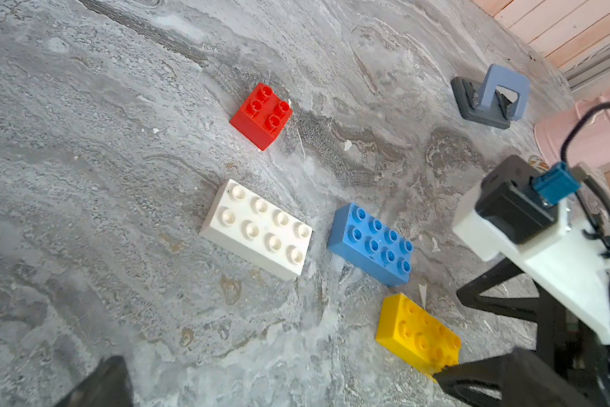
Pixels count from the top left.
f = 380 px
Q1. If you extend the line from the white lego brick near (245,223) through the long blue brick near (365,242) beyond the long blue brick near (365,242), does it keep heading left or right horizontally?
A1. right

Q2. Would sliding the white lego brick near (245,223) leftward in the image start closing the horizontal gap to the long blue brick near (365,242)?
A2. no

